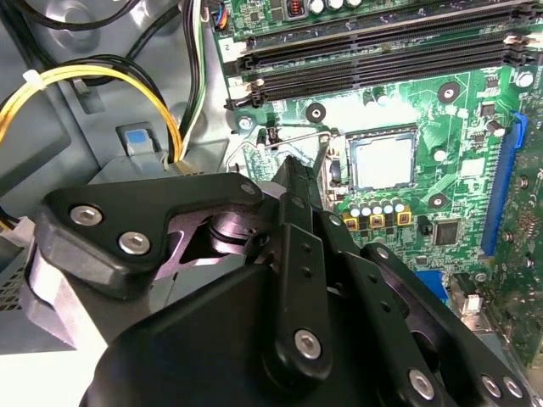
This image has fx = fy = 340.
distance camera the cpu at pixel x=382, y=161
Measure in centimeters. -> Maybe 21.1 cm.
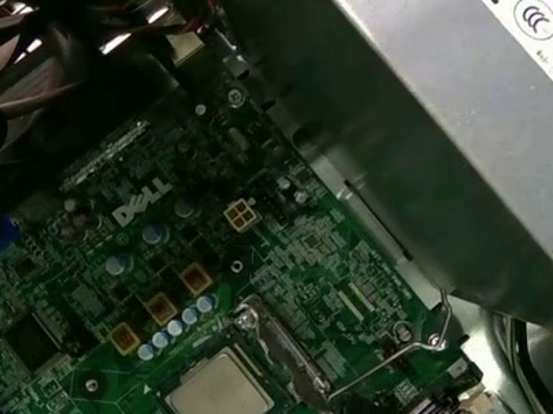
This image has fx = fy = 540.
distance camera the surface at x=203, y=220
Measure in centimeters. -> Maybe 23.1 cm.
